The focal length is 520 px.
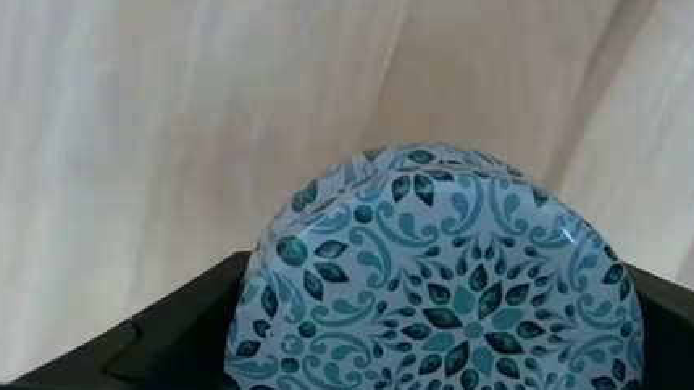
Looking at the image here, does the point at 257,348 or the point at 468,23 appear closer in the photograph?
the point at 257,348

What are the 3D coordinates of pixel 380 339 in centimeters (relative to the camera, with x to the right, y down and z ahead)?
(0.5, 2.0, 7.5)

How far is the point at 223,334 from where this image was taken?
0.082 meters

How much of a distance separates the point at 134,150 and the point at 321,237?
7.8 cm

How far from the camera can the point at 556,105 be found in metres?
0.129

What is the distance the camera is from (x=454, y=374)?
0.076 m

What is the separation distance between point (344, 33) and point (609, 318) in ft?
0.272

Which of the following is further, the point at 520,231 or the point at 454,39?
the point at 454,39

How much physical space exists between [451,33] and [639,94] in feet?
0.168

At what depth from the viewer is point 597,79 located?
127 mm

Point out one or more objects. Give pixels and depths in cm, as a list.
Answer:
- round teal-and-white patterned candle tin (433, 303): 7.3 cm

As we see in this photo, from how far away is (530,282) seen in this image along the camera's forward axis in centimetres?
7.3

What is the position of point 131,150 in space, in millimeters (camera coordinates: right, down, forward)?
(-53, -11, 129)

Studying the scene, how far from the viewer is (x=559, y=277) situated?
0.073 meters

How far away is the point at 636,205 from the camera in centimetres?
13.9

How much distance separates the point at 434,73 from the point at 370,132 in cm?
2.1

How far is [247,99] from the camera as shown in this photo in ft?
0.414
